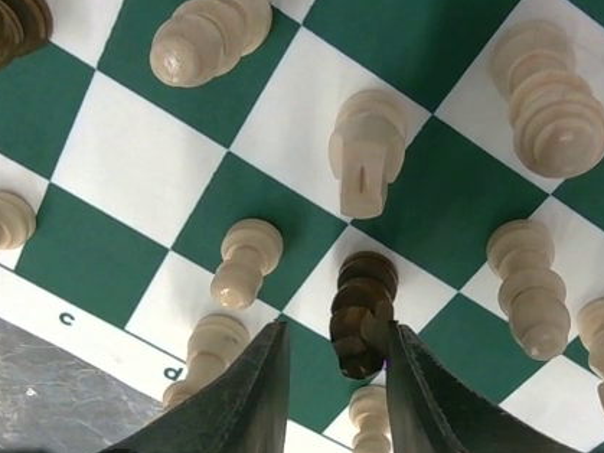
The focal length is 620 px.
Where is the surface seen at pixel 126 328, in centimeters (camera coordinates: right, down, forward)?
(-5.5, 3.2, 19.9)

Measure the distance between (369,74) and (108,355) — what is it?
0.412 ft

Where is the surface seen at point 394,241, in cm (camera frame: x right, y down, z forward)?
(2.5, 0.4, 16.7)

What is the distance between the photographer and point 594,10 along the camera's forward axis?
0.131 m

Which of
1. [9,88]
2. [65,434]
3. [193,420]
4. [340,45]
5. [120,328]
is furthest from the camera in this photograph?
[65,434]

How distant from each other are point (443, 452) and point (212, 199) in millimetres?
111

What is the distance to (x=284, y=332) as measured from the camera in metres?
0.140

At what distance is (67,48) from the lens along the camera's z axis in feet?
0.514

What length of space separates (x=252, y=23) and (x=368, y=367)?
0.081 metres

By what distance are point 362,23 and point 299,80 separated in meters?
0.020

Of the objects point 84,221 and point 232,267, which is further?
point 84,221

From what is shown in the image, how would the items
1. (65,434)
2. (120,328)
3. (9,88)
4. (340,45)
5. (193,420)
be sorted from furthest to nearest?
(65,434) → (120,328) → (9,88) → (340,45) → (193,420)

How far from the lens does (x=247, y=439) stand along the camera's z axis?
0.081m

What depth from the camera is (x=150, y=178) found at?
17.1cm

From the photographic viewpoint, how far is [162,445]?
78 mm

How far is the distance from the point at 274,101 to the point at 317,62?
15 millimetres

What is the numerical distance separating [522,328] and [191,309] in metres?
0.101

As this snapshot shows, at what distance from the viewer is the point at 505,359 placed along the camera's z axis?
7.12 inches

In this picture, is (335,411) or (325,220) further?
(335,411)

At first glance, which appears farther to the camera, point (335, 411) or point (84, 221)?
point (335, 411)

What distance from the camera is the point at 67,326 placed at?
203mm

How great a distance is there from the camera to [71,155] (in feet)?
0.562

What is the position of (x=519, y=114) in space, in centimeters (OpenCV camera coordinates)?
(3.7, -1.9, 10.6)
